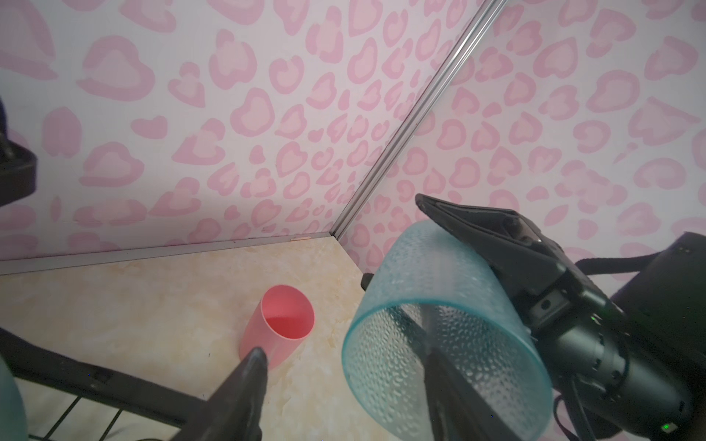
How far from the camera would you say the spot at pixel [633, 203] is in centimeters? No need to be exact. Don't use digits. Forty-six centimetres
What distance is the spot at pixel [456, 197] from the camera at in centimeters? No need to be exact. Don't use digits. Sixty-two centimetres
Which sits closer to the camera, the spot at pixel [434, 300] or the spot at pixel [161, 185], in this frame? The spot at pixel [434, 300]
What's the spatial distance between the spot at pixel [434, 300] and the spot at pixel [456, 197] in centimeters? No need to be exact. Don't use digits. Fifty-nine centimetres
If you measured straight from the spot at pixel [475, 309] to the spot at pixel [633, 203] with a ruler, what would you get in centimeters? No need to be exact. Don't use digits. Sixty-one centimetres
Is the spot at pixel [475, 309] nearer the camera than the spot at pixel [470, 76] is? Yes
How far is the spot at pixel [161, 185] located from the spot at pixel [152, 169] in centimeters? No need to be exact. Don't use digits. Three centimetres
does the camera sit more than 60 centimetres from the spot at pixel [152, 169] No
